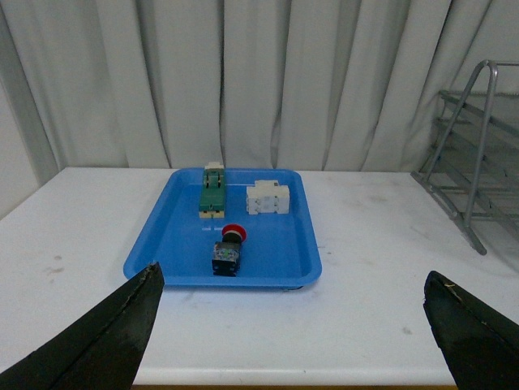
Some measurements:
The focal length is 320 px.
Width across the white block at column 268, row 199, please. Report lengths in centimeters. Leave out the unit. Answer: 7.7
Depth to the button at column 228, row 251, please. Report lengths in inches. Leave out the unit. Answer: 18.1
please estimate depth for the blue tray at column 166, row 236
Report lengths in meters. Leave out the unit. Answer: 0.536
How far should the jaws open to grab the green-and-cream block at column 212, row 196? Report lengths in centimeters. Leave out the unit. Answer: 4.3
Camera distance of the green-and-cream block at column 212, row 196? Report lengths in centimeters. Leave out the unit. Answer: 60.0
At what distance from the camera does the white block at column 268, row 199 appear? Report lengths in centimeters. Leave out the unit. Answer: 59.1
